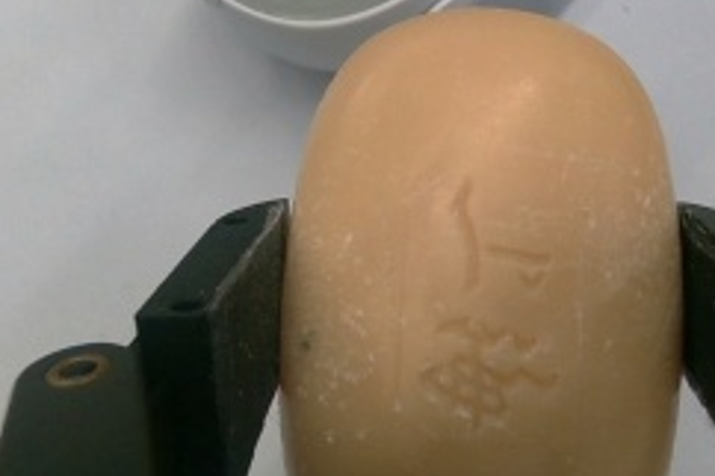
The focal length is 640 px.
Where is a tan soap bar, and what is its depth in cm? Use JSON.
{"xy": [483, 329], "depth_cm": 8.3}
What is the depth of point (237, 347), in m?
0.080
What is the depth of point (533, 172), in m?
0.087
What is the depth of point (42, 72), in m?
0.196
